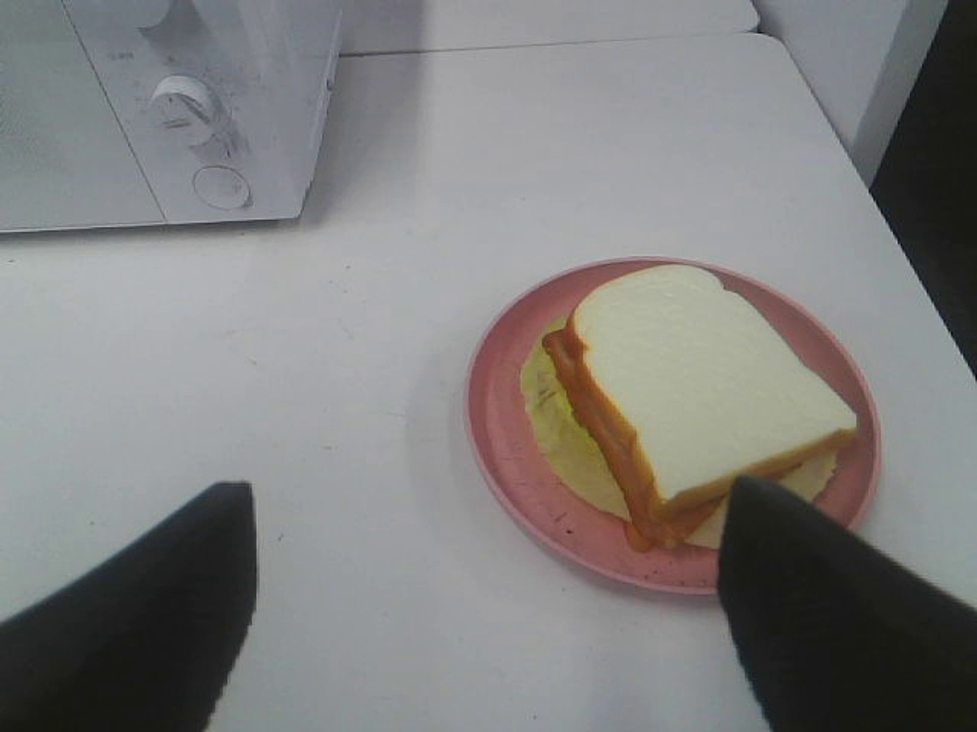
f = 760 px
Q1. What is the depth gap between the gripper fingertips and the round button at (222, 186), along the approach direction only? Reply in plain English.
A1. The round button at (222, 186) is 0.406m ahead.

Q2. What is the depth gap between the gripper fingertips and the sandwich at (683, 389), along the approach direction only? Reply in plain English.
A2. The sandwich at (683, 389) is 0.235m ahead.

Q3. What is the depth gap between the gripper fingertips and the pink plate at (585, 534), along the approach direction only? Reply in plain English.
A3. The pink plate at (585, 534) is 0.209m ahead.

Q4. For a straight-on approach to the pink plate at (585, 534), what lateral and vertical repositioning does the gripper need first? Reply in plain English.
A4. 0.052m right and 0.150m down.

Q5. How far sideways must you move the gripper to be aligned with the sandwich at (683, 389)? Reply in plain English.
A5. It comes to 0.100m right.

